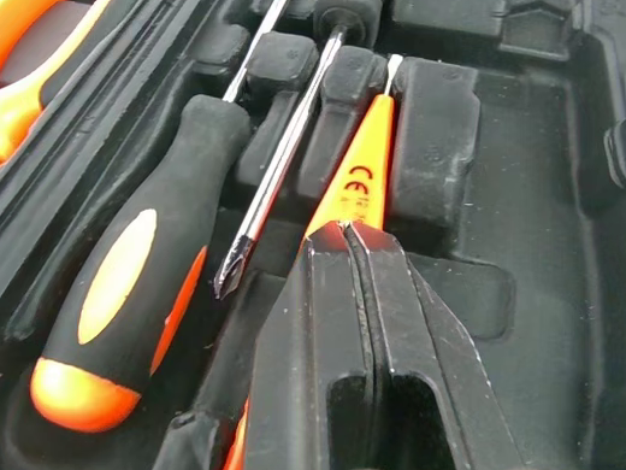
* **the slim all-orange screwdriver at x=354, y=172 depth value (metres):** 0.114
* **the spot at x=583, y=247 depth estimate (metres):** 0.118
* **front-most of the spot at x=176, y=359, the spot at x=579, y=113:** spot at x=176, y=359
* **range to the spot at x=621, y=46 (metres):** 0.131
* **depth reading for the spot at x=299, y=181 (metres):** 0.118
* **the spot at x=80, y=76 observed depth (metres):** 0.122
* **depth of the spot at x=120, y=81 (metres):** 0.125
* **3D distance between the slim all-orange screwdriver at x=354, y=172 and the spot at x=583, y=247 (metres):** 0.060
